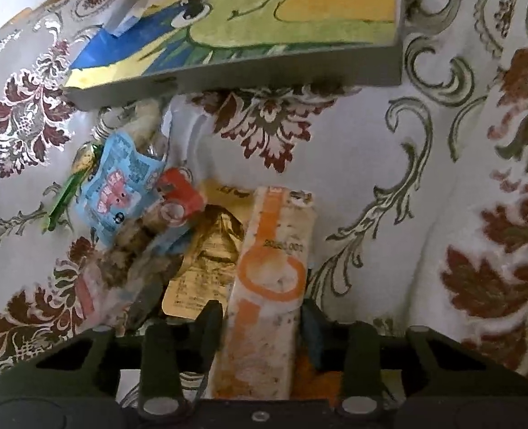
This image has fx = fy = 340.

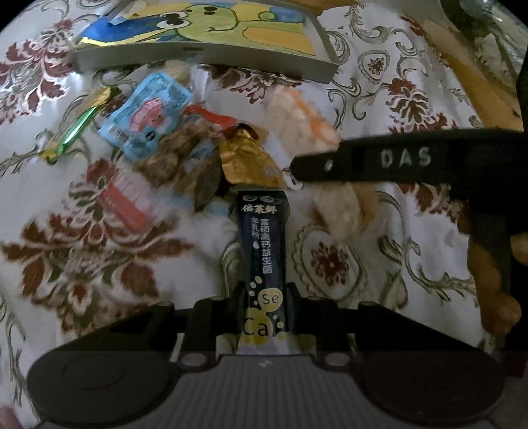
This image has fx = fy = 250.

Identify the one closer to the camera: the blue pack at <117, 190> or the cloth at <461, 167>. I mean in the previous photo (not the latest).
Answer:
The cloth.
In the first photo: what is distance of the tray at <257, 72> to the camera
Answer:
22.3 cm.
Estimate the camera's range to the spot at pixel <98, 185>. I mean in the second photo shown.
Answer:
19.2 cm.
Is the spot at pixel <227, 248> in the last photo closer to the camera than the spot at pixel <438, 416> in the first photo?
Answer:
No.
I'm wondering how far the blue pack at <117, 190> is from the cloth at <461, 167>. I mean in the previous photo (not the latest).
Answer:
24.2 cm.
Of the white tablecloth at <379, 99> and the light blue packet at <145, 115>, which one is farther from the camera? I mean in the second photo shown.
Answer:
The white tablecloth.
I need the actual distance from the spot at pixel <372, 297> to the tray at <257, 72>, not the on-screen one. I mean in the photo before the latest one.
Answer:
16.5 cm.
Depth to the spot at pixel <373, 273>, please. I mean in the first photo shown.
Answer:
18.1 cm.
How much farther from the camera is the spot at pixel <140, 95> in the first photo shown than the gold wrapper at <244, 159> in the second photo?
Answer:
6.2 cm.
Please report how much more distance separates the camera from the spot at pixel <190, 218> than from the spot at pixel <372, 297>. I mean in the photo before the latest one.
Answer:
5.9 cm.
